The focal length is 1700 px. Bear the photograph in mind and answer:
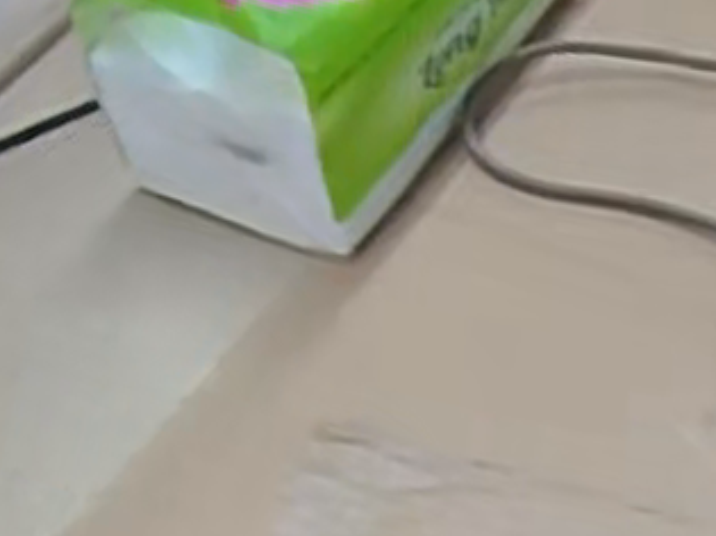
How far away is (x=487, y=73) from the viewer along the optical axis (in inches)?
23.52

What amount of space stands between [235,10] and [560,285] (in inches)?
5.38

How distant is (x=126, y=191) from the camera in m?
0.600

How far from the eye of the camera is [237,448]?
517 millimetres

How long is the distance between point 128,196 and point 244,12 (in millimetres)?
111

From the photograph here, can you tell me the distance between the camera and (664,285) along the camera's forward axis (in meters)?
0.537

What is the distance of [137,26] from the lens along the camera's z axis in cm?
53.9

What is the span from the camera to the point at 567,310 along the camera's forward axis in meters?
0.542

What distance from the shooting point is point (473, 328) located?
53.8 centimetres

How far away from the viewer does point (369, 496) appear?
1.614 ft

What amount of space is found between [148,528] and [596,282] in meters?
0.159

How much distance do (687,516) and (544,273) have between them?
113 millimetres

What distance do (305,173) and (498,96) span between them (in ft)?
0.316

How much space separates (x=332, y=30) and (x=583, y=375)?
0.425ft

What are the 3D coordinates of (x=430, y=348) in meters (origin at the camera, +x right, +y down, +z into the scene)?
(0.023, 0.025, 0.532)

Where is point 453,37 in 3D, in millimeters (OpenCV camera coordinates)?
(32, -78, 571)

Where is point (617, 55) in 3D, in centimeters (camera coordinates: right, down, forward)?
(9.3, -7.6, 60.1)

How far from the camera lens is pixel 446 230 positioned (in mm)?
573
